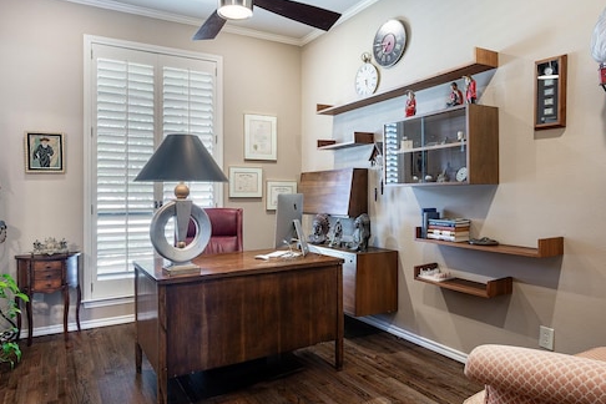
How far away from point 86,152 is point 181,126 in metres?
0.97

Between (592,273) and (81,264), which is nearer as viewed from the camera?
(592,273)

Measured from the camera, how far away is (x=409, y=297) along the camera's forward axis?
11.9 ft

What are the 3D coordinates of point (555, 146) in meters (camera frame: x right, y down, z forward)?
(1.54, -0.33, 2.62)

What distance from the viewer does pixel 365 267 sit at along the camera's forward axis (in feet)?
11.6

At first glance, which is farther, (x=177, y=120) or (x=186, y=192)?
(x=177, y=120)

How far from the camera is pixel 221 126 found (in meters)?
4.52

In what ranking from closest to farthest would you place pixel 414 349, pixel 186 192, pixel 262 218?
1. pixel 186 192
2. pixel 414 349
3. pixel 262 218

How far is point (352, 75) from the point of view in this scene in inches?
168

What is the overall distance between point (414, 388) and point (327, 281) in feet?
2.96

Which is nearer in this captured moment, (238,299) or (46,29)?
(238,299)

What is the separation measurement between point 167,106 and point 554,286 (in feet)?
12.1

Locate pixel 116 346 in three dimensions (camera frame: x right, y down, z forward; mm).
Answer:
(-1605, 1238, 3341)

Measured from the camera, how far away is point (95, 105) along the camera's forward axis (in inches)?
151

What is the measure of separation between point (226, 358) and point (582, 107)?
8.48ft

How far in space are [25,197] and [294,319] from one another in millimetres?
2700

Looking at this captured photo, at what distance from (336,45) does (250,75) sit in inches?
40.1

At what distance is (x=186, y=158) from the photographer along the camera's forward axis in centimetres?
220

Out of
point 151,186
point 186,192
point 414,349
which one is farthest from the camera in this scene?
point 151,186

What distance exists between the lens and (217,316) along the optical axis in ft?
7.98

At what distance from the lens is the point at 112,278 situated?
3.86 meters

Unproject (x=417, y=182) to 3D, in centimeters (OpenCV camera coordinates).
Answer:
(91, -15, 334)

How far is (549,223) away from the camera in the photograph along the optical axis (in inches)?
104
